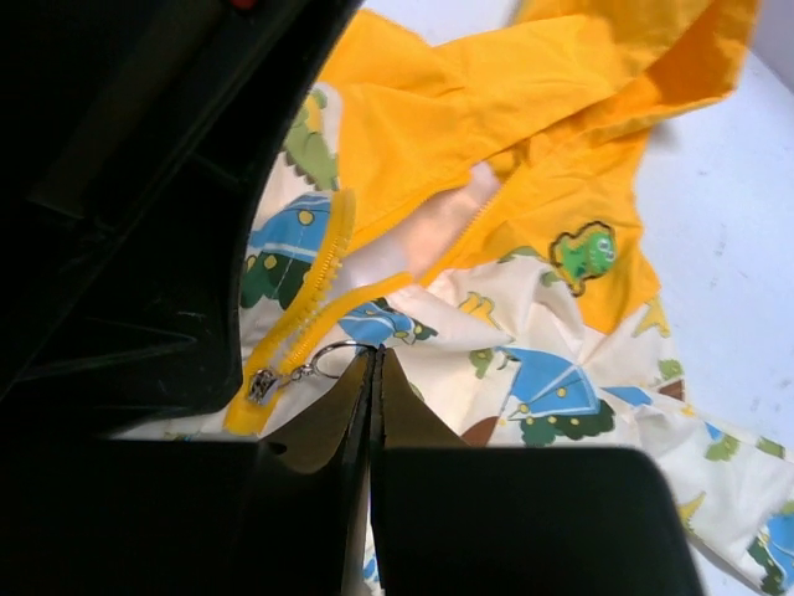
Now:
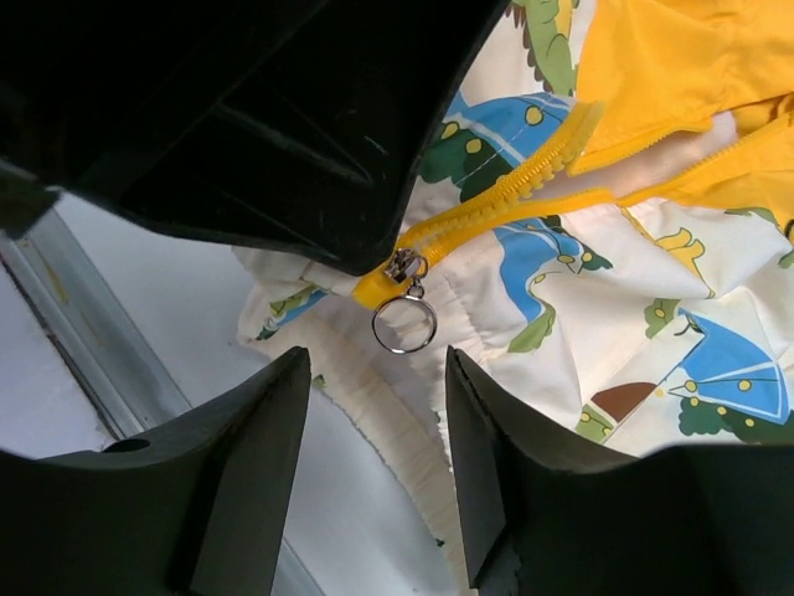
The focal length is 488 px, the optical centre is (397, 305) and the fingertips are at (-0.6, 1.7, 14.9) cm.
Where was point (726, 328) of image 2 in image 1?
[533, 350]
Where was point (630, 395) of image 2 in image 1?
[481, 432]
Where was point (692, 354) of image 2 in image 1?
[517, 381]
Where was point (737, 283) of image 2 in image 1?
[528, 312]
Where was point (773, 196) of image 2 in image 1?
[530, 230]
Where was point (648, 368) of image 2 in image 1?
[487, 404]
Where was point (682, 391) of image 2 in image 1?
[519, 415]
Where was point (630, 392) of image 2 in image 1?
[481, 430]
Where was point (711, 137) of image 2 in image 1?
[475, 185]
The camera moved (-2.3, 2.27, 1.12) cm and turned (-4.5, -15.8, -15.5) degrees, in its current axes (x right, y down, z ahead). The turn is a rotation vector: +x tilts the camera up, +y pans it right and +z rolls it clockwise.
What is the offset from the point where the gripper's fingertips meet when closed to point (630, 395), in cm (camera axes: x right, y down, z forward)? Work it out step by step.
Same point in image 1: (481, 432)
Lens distortion: small
With the camera's turn undone = (481, 432) rotated by (4.5, 15.8, 15.5) degrees = (590, 438)
Shift in y = 438 - 395 = 43 px
Pixels from centre = 438 - 305 = 133 px
Depth = (focal length · move down - pixels from centre · move ahead) / shift = (488 · 2.27 - 133 · 1.12) / 43 = (1107.76 - 148.96) / 43 = 958.8 / 43 = 22.3 cm
Right of the camera ≈ 10.8 cm
Down from the camera ≈ 4.1 cm
From the fingertips = (right, down, depth) - fingertips = (10.8, 4.1, 22.3) - (-0.6, 1.7, 14.9) = (11.4, 2.4, 7.4) cm
Between the fingers? no
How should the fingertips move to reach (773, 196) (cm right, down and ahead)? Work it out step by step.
Same point in image 1: (530, 230)
Lens distortion: small
With the camera's turn undone = (530, 230) rotated by (4.5, 15.8, 15.5) degrees = (716, 242)
Shift in x = 716 - 773 = -57 px
Pixels from centre = 716 - 397 = 319 px
Depth = (focal length · move right - pixels from centre · move ahead) / shift = (488 · (-2.3) - 319 · 1.12) / (-57) = (-1122.4 - 357.28) / (-57) = -1479.68 / (-57) = 26.0 cm
Right of the camera ≈ 20.4 cm
Down from the camera ≈ -5.9 cm
From the fingertips = (right, down, depth) - fingertips = (20.4, -5.9, 26.0) - (-0.6, 1.7, 14.9) = (21.0, -7.6, 11.1) cm
Between the fingers? no
